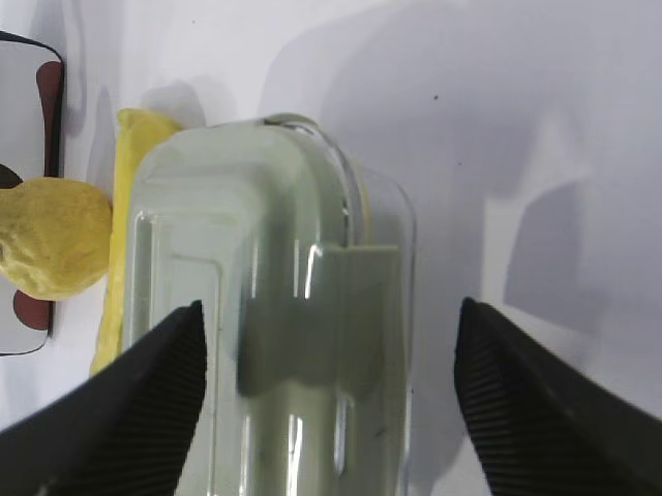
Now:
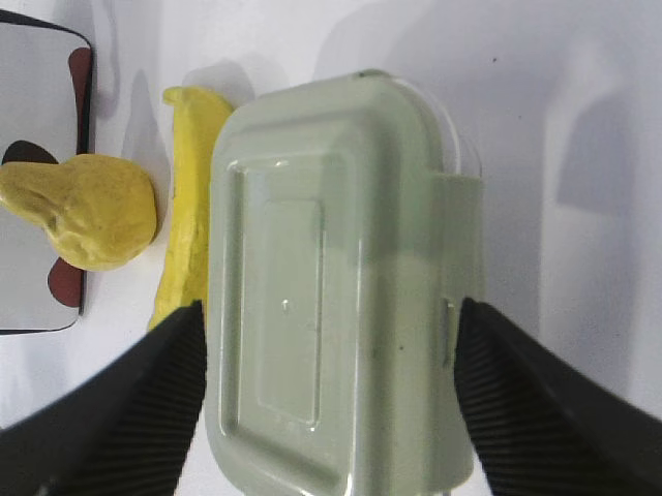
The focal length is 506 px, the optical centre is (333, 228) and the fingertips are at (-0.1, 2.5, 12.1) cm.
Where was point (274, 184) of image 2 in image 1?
[179, 239]
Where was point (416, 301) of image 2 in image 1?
[308, 398]
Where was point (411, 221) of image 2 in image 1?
[303, 300]
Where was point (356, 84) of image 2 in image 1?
[256, 134]
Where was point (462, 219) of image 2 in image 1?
[367, 299]
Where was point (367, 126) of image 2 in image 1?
[261, 186]
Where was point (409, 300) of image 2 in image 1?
[301, 396]
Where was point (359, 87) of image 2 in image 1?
[258, 138]
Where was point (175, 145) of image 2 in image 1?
[116, 175]
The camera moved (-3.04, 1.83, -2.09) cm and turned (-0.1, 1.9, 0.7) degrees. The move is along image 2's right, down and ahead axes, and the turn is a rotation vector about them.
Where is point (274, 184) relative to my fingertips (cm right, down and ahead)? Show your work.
Match in image 1: (179, 239)
Lens distortion: small
With the camera's turn undone = (179, 239) rotated by (0.1, -1.9, -0.7) degrees = (161, 240)
Parallax in x = 161 − 274 = -113 px
Pixels from centre = 161 − 333 = -172 px
Depth = (focal length × move right − pixels from centre × move ahead) / parallax = (506 × (-3.04) − (-172) × (-2.09)) / (-113) = (-1538.24 − 359.48) / (-113) = -1897.72 / (-113) = 16.8 cm
Right of the camera = (x − centre x) × depth / focal length = (274 − 333) × 16.8 / 506 = -2.0 cm
Down from the camera = (y − centre y) × depth / focal length = (184 − 228) × 16.8 / 506 = -1.5 cm
Offset = (right, down, depth) − fingertips = (-2.0, -1.5, 16.8) − (-0.1, 2.5, 12.1) = (-1.9, -4.0, 4.7) cm
Between the fingers? no
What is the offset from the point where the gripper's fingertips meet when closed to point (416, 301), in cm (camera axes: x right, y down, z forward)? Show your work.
Match in image 1: (308, 398)
Lens distortion: small
With the camera's turn undone = (308, 398) rotated by (0.1, -1.9, -0.7) degrees = (293, 398)
Parallax in x = 293 − 416 = -123 px
Pixels from centre = 293 − 333 = -40 px
Depth = (focal length × move right − pixels from centre × move ahead) / parallax = (506 × (-3.04) − (-40) × (-2.09)) / (-123) = (-1538.24 − 83.6) / (-123) = -1621.84 / (-123) = 13.2 cm
Right of the camera = (x − centre x) × depth / focal length = (416 − 333) × 13.2 / 506 = 2.2 cm
Down from the camera = (y − centre y) × depth / focal length = (301 − 228) × 13.2 / 506 = 1.9 cm
Offset = (right, down, depth) − fingertips = (2.2, 1.9, 13.2) − (-0.1, 2.5, 12.1) = (2.3, -0.6, 1.1) cm
Between the fingers? maybe
